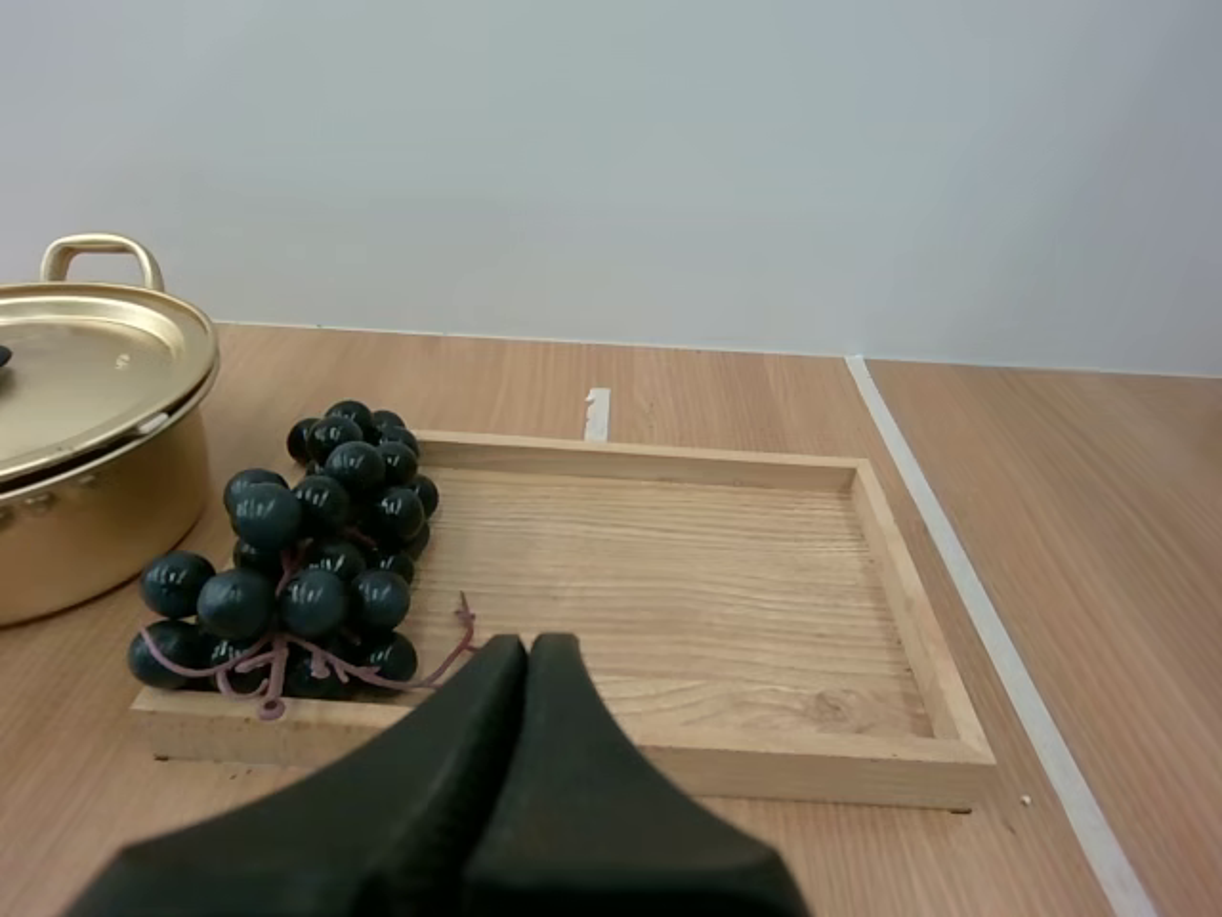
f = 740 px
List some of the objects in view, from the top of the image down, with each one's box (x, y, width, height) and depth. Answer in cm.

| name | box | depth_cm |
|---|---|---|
| gold metal pot | [0, 235, 220, 390] | 24.6 |
| dark grape bunch | [128, 401, 346, 317] | 22.3 |
| wooden tray | [132, 434, 861, 376] | 28.2 |

